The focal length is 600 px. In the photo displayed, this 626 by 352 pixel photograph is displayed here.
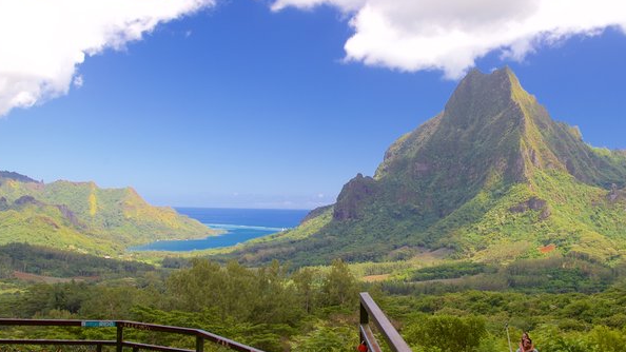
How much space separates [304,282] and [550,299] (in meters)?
23.4

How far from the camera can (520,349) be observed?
385 inches

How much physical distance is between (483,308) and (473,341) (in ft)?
113

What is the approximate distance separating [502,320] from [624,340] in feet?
72.2

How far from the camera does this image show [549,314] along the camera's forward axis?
138 ft

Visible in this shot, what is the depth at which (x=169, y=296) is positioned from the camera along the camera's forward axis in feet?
135

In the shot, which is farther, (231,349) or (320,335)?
(320,335)

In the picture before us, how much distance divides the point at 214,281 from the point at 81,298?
12.6 metres

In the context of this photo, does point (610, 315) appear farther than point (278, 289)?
No

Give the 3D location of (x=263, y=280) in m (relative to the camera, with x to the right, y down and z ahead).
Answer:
(-3.54, 7.75, 44.14)

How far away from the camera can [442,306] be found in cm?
5550

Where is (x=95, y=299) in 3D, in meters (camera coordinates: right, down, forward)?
(-15.64, 9.02, 44.27)

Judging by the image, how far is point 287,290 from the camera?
45.6 m

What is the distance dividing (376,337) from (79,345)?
2.68 m

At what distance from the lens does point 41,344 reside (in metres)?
3.93

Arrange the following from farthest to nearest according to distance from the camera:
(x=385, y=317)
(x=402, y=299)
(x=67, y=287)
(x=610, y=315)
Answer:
1. (x=402, y=299)
2. (x=67, y=287)
3. (x=610, y=315)
4. (x=385, y=317)

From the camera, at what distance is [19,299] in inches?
2017

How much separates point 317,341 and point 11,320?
12047mm

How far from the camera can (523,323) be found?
37118 millimetres

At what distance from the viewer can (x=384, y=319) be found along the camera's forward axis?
1577 millimetres

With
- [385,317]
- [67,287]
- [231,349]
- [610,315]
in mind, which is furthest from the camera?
[67,287]

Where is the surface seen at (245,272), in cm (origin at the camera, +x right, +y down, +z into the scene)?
(-481, 697, 4327)

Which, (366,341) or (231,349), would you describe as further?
(231,349)
